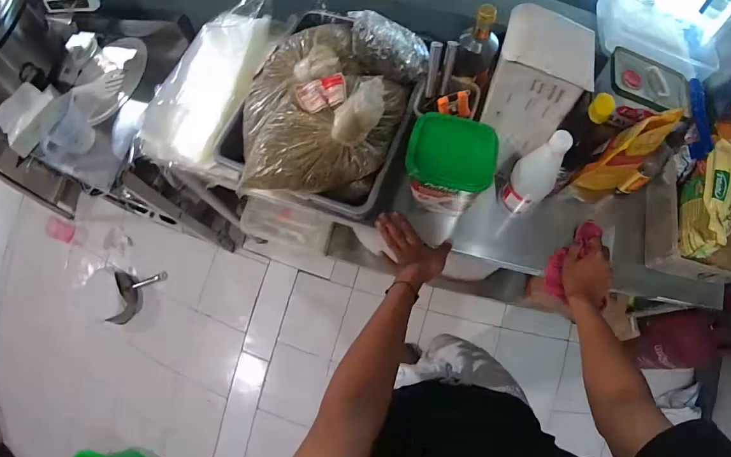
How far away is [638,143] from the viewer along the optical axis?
481mm

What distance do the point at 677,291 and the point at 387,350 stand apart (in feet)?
2.303

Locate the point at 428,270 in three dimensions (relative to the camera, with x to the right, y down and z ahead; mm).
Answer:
(100, 69, 625)

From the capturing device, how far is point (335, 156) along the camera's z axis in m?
0.584

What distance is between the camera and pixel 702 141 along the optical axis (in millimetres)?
526

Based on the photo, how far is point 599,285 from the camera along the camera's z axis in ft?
2.001

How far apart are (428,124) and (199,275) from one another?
139.9 centimetres

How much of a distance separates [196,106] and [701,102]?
1.009 m

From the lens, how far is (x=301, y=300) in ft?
5.132

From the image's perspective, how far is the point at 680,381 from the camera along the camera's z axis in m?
1.295

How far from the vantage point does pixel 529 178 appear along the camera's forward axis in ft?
1.890

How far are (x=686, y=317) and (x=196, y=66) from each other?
1608 millimetres

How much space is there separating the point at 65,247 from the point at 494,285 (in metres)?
2.254

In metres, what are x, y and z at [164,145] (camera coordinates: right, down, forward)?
(-0.424, -0.157, 0.730)

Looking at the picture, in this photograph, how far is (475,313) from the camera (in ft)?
4.822

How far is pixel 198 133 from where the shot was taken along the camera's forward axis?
711mm

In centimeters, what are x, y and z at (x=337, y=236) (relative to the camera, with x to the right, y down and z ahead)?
(-10.9, 3.2, 152.1)
